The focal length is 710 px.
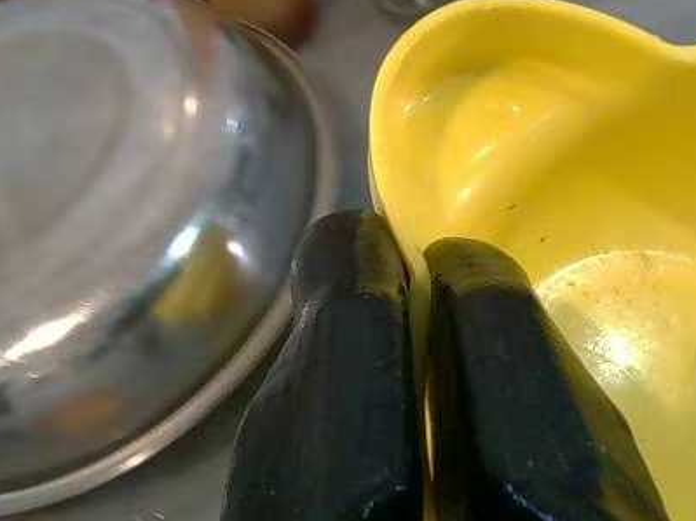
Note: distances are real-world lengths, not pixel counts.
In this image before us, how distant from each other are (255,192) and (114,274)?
4.0cm

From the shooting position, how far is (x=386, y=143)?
11.4 centimetres

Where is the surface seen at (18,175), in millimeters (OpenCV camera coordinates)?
(-88, -23, 189)

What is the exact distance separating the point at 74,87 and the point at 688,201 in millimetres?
163

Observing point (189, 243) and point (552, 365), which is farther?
point (189, 243)

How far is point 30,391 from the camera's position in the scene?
165 millimetres

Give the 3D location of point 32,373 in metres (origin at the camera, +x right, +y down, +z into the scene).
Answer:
(-0.071, 0.025, 0.164)

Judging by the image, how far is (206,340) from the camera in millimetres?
179

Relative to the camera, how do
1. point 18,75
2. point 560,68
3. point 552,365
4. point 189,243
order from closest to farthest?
point 552,365, point 560,68, point 189,243, point 18,75

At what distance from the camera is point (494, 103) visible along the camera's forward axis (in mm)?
128

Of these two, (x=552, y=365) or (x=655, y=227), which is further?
(x=655, y=227)

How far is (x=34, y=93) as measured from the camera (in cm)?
20.5

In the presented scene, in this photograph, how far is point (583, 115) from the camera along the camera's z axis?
0.422 ft

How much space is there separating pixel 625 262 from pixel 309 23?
0.173 meters

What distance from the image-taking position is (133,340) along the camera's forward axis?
6.68 inches

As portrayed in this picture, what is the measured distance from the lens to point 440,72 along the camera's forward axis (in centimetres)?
12.3

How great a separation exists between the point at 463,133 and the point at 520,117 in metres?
0.011

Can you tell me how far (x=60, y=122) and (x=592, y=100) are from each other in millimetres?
142

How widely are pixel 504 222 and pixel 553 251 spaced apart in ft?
0.044

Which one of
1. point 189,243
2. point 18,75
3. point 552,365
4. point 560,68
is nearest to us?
point 552,365

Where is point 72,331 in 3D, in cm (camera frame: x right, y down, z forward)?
(-6.3, 1.6, 16.5)

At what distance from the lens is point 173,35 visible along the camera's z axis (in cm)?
20.3

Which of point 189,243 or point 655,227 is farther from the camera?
point 189,243
